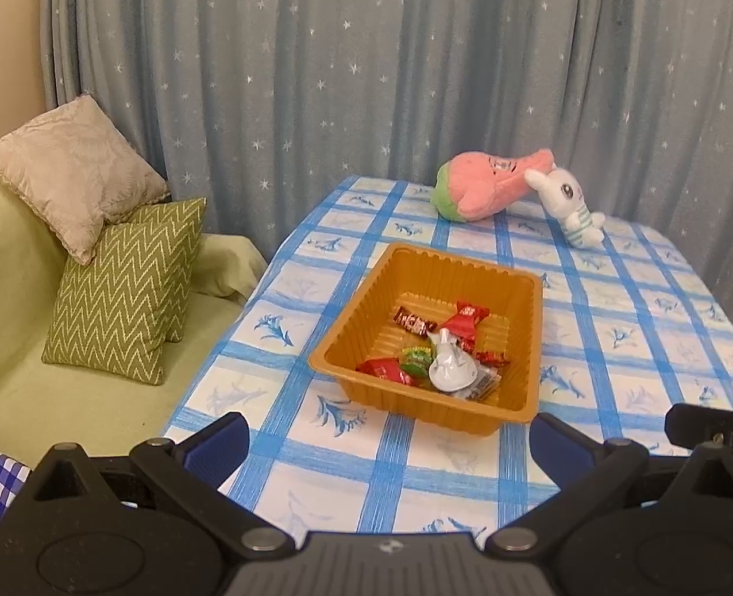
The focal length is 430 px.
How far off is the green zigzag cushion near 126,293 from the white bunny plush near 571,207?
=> The distance is about 948 mm.
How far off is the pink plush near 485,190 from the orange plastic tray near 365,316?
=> The distance is about 402 mm.
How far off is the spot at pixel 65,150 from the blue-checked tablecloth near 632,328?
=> The distance is about 1307 mm.
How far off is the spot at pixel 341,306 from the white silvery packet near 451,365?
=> The distance is about 191 mm.
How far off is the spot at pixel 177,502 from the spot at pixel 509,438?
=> The distance is about 393 mm.
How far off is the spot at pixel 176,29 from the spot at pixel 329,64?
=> The distance is about 470 mm.
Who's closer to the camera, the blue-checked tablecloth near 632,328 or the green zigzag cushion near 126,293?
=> It looks like the blue-checked tablecloth is nearer.
